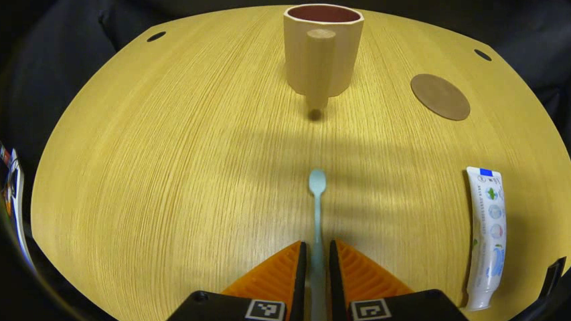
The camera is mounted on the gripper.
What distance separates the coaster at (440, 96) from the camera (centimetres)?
Looks like 21.8 centimetres.

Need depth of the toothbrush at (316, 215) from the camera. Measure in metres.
Roughly 0.157 metres from the viewpoint.

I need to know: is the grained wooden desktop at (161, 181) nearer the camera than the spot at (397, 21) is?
Yes.

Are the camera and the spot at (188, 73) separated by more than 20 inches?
No.

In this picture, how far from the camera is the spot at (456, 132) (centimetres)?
About 18.9 centimetres.

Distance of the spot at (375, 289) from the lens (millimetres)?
About 73 millimetres from the camera.

